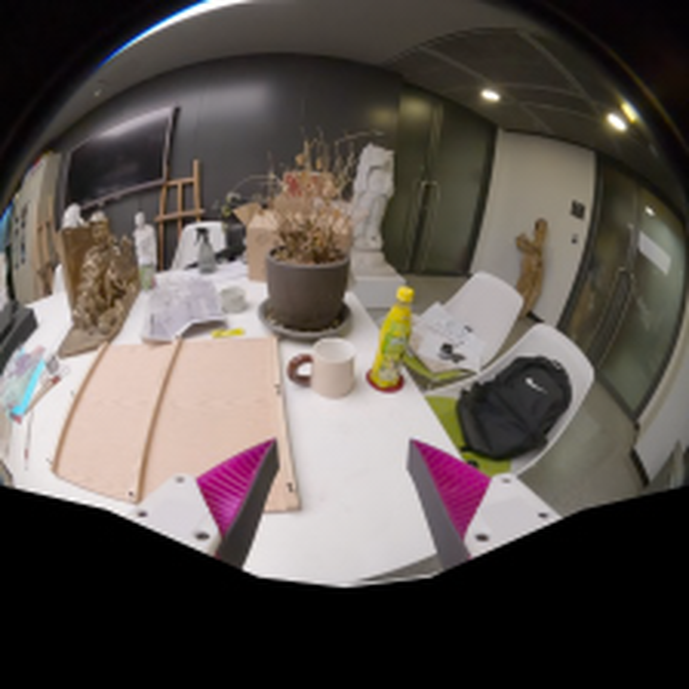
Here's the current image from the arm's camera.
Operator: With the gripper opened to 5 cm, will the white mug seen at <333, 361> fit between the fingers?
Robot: no
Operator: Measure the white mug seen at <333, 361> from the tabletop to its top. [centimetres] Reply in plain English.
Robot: I'd say 9.3 cm.
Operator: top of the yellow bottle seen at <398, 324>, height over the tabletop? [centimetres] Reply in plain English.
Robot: Its top is 21.7 cm up.
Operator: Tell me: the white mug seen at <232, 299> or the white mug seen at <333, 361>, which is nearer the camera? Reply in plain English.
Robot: The nearer one is the white mug seen at <333, 361>.
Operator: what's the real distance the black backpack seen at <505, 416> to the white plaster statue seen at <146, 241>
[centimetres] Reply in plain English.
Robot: roughly 284.9 cm
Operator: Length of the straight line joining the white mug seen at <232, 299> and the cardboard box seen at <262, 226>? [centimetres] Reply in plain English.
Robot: Looks like 31.7 cm.
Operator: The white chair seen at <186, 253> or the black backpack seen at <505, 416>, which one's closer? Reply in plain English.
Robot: the black backpack
